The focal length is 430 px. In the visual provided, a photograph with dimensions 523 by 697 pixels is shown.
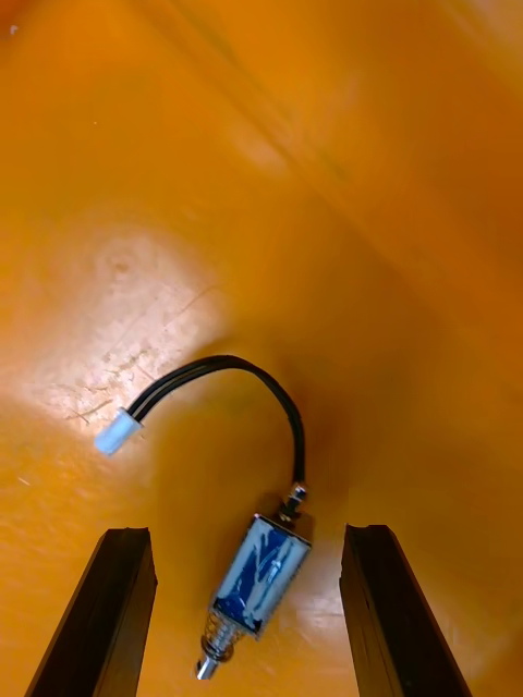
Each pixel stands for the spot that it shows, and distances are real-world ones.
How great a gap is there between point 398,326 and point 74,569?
11.3cm

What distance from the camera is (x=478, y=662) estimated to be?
0.128 meters

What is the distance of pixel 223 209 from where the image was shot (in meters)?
0.107

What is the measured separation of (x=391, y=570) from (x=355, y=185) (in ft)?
0.288

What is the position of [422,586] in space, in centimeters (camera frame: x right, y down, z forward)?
(5.0, 7.3, 12.4)

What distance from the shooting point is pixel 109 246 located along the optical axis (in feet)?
0.356

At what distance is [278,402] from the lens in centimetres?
11.5

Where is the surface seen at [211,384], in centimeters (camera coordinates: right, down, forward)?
(-1.0, 1.2, 11.4)

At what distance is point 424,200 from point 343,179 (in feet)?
0.070

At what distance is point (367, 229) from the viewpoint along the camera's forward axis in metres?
0.109

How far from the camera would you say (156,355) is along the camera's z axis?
0.369 ft

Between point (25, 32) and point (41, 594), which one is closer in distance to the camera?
point (25, 32)

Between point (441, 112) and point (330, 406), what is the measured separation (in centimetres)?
7.9

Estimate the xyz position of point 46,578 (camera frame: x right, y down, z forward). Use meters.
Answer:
(-0.059, 0.069, 0.122)

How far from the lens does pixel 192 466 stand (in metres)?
0.117

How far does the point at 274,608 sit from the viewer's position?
0.106 m

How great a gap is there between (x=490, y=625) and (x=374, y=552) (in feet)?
0.230

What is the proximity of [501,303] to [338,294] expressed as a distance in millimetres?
44

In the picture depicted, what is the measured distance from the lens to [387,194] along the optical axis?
0.353 ft
